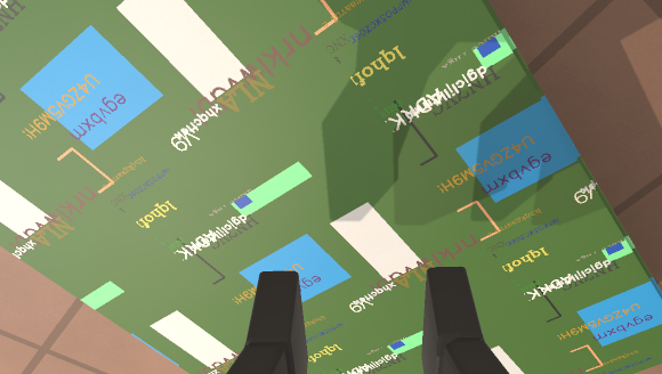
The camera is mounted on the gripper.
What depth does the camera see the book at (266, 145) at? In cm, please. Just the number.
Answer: 12
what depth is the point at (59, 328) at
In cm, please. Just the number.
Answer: 20
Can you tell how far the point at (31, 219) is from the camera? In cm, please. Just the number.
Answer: 14
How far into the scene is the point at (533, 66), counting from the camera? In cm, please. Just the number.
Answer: 13
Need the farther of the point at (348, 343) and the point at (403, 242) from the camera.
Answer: point at (348, 343)
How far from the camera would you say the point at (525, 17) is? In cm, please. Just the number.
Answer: 13
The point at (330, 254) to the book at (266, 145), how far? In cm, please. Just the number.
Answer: 4
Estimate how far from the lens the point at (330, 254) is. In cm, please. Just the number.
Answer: 14
